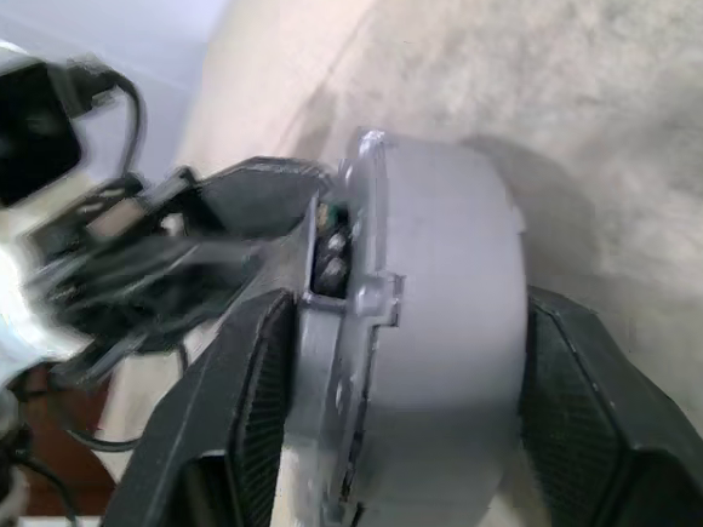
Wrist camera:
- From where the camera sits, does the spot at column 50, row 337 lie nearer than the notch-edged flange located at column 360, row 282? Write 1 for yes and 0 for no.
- 0
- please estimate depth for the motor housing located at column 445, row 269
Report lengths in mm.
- 82 mm or so.
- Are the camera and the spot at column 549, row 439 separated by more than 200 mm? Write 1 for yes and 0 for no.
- 0
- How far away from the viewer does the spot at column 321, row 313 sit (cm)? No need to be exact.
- About 9 cm from the camera.
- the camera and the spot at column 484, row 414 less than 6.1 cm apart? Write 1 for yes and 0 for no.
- 0
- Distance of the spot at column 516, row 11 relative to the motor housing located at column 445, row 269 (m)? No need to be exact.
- It comes to 0.09 m.
